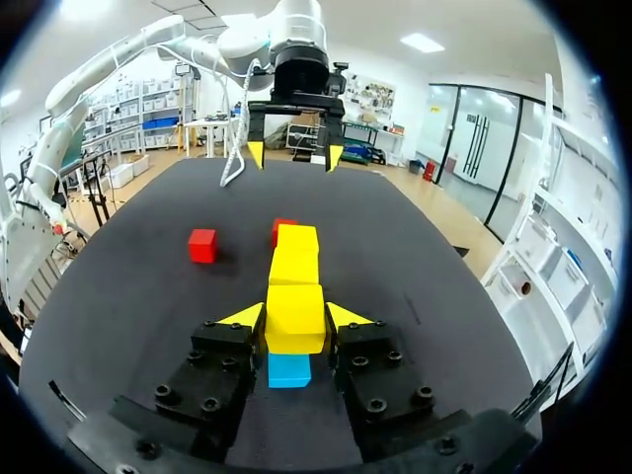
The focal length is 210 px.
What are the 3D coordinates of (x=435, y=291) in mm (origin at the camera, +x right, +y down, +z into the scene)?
(188, 87, 239)

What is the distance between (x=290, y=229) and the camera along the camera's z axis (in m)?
0.17

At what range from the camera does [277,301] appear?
10.0cm

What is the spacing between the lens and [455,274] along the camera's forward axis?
0.27 metres

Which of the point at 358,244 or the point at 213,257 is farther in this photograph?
the point at 358,244

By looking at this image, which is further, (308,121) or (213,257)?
(308,121)

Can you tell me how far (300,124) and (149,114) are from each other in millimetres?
3355

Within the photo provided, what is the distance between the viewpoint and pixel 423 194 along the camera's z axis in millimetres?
3024

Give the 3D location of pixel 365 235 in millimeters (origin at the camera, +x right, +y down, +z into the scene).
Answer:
(106, 10, 335)

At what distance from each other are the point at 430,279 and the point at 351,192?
285 mm

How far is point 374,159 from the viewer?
419.1cm

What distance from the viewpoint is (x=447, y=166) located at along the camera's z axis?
11.288 feet

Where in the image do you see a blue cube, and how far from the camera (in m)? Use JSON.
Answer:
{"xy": [289, 370], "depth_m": 0.122}

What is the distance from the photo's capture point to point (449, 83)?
107.27 inches

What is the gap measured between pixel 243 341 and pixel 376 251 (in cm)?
27.3

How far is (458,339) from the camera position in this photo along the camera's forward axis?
17.2 cm

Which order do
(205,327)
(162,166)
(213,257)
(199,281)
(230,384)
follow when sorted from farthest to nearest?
(162,166), (213,257), (199,281), (205,327), (230,384)

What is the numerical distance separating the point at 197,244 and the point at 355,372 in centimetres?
22.0
